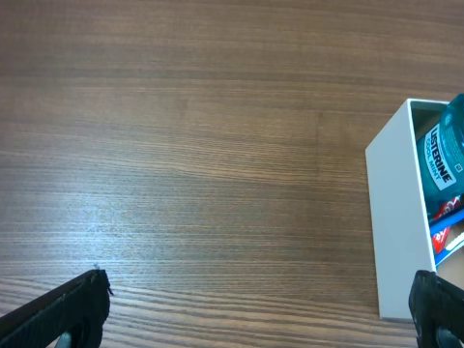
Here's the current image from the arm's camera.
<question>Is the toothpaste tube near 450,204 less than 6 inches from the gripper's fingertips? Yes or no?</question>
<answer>No</answer>
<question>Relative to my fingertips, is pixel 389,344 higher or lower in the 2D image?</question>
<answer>Lower</answer>
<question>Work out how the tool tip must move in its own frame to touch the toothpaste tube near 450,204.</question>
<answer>Right 7.5 inches, down 3.6 inches, forward 7.8 inches</answer>
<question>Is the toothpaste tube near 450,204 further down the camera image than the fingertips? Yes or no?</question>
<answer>No</answer>
